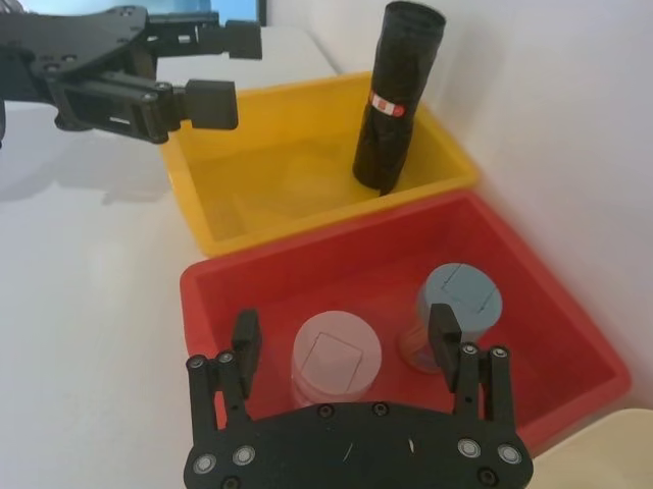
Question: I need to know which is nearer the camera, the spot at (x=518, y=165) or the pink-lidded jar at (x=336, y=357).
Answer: pink-lidded jar at (x=336, y=357)

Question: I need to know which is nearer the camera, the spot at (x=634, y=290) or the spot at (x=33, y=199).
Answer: spot at (x=634, y=290)

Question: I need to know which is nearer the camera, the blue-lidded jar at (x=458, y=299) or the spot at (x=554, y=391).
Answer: blue-lidded jar at (x=458, y=299)

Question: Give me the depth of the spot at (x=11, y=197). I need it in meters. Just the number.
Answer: 0.362

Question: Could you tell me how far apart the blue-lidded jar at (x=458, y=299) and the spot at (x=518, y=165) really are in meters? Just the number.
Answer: 0.135

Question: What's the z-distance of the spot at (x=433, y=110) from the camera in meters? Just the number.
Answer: 0.390

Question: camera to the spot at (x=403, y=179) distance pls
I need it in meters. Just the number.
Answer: 0.412

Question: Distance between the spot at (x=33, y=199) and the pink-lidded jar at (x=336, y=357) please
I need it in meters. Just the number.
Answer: 0.326

